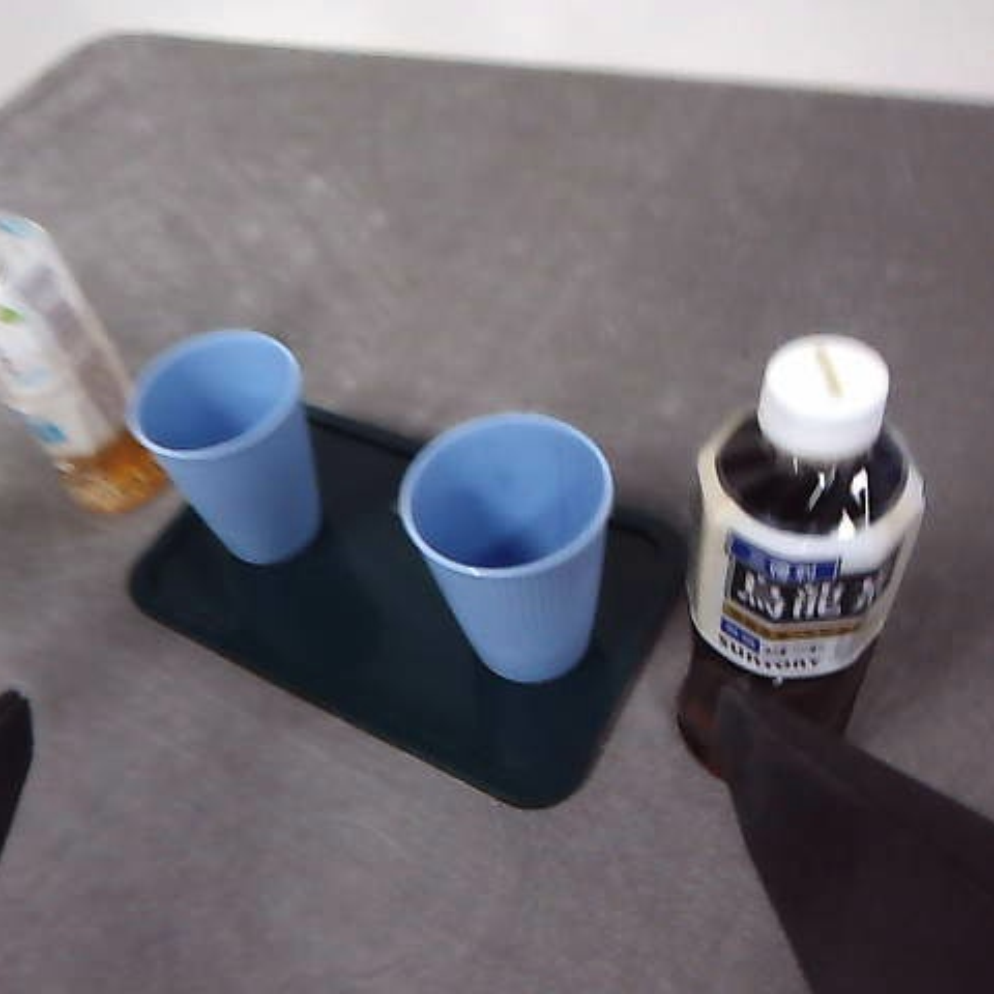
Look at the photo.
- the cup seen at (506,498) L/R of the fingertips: Right
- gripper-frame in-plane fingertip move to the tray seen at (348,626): 1.2 cm left; 15.9 cm down
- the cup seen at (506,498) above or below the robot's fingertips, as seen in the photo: Above
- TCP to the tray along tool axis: 30.8 cm
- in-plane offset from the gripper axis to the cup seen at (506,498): 6.0 cm right; 8.2 cm down
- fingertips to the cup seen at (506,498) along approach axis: 28.7 cm
